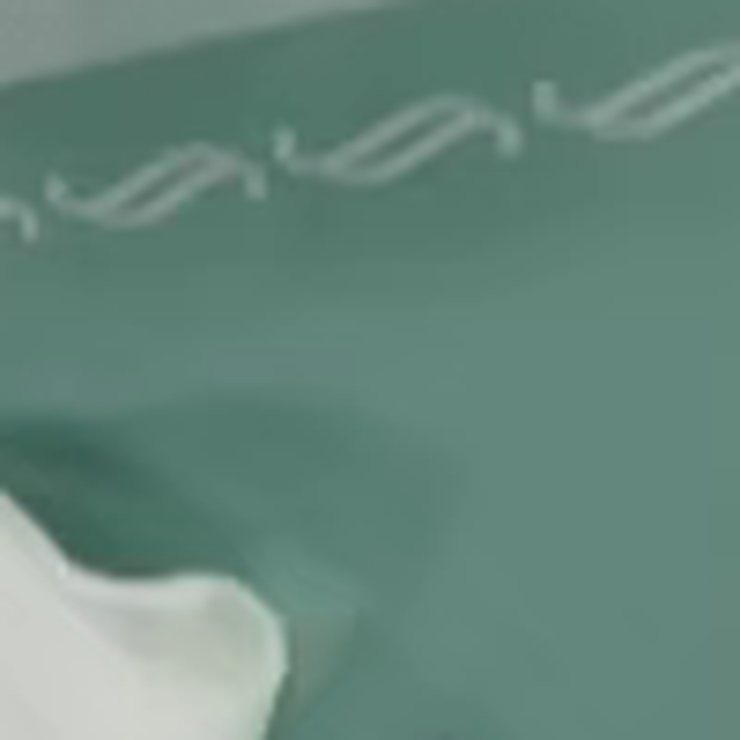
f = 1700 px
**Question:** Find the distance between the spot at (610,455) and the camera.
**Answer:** 0.243 meters

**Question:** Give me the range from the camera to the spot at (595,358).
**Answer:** 0.240 meters

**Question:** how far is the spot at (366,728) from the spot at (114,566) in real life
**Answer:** 0.047 meters

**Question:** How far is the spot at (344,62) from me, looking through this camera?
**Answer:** 0.243 meters

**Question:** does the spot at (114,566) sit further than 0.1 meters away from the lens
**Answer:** yes

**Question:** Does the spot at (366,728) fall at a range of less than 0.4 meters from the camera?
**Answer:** yes

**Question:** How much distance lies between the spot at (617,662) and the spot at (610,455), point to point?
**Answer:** 0.031 meters

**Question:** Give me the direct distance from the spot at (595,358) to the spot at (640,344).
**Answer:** 0.006 meters

